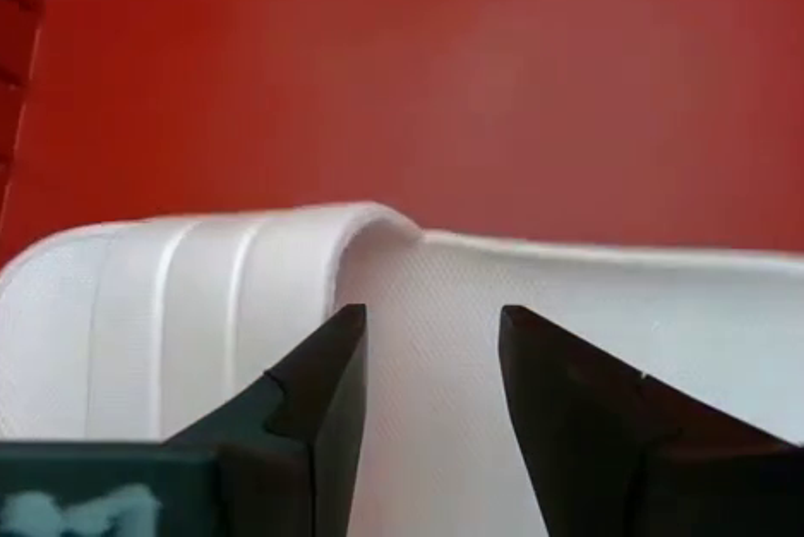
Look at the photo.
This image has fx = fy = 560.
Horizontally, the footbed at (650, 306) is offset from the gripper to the right.
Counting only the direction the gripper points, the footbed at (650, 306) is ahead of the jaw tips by 3.8 cm.
